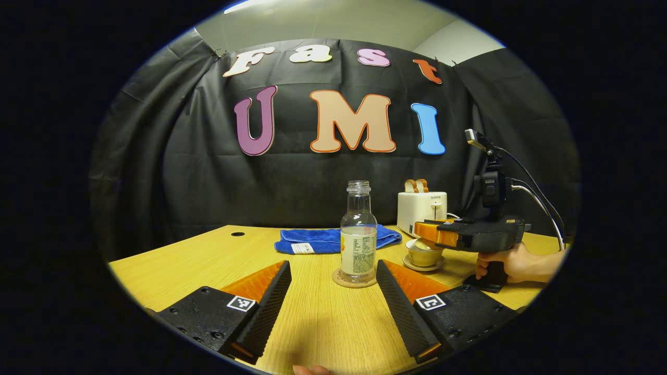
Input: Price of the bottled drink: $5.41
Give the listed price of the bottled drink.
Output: $5.41
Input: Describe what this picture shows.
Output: A fisheye view from between two gripper jaws shows a wooden table with a clear bottle, a blue cloth, a toaster and a cup, while a hand holds another gripper device at the right in front of a black curtain with colourful letters.
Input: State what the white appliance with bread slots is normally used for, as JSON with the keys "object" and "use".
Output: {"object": "toaster", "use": "toasting slices of bread"}
Input: When you look at this picture and think about how far things are from the camera, which would you say is nearer, the coaster at pixel (x=354, y=279) or the table at pixel (x=208, y=254)?
Output: The coaster.
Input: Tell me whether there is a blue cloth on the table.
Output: Yes, there is.
